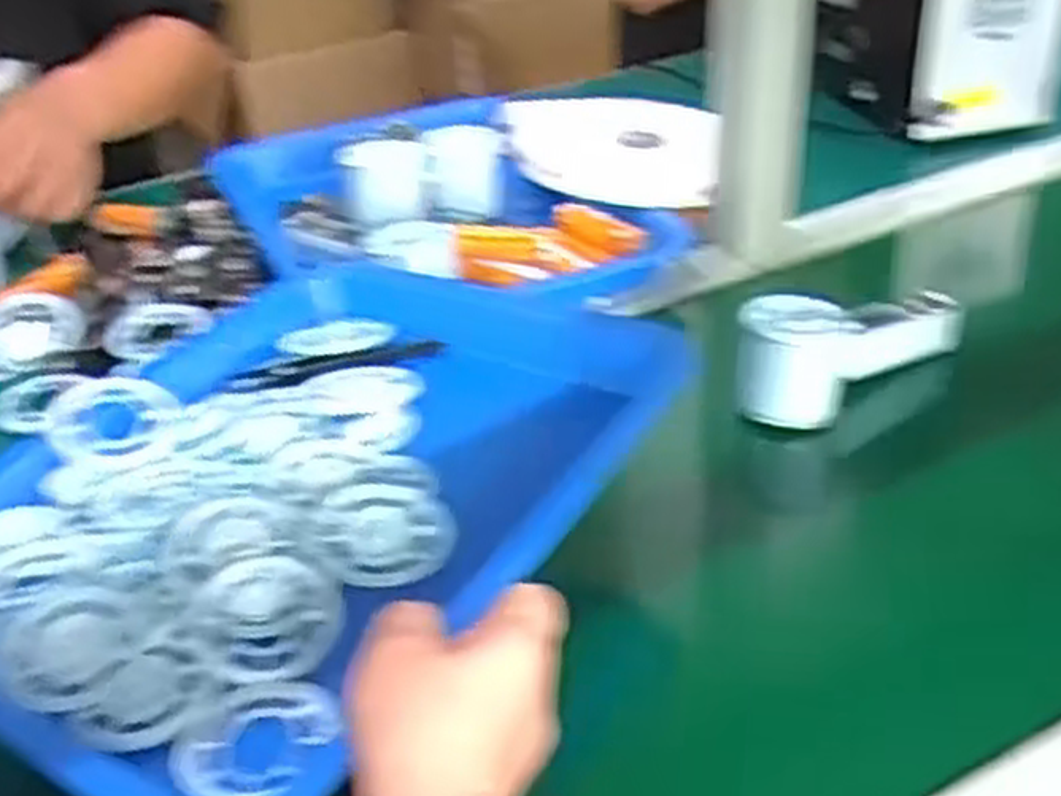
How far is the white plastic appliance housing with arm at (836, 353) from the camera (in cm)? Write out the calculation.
Endpoints: (738, 346), (960, 342)
True size ~ 12.9 cm
Size in the image = sqrt((960 - 738)**2 + (346 - 342)**2) = 222 px
Focal length ~ 1250 px
Distance from the camera = focal length * true size / size in the image = 1250 * 12.9 / 222 = 72.6 cm
